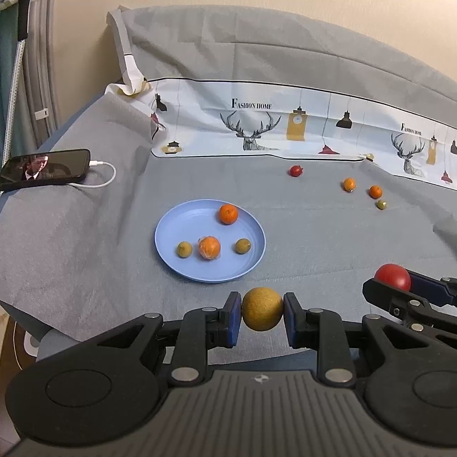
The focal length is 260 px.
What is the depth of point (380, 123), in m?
0.801
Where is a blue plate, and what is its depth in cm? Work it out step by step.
Position in the image: (172, 229)
Edge pixels: (154, 241), (265, 241)
Size in pixels = 265 - 154 = 111 px
Real size: about 19.8 cm
Depth = focal length * real size / size in pixels = 260 * 19.8 / 111 = 46.4 cm
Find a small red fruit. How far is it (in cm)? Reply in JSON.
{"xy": [295, 171], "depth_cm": 67.2}
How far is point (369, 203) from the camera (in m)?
0.664
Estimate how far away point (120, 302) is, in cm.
32.2
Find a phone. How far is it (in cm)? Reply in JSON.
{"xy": [44, 173], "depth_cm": 26.9}
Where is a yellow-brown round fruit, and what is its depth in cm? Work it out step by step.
Position in the image: (262, 309)
Edge pixels: (262, 287), (262, 331)
Size in pixels = 331 - 287 = 44 px
Real size: about 2.3 cm
Depth = focal length * real size / size in pixels = 260 * 2.3 / 44 = 13.6 cm
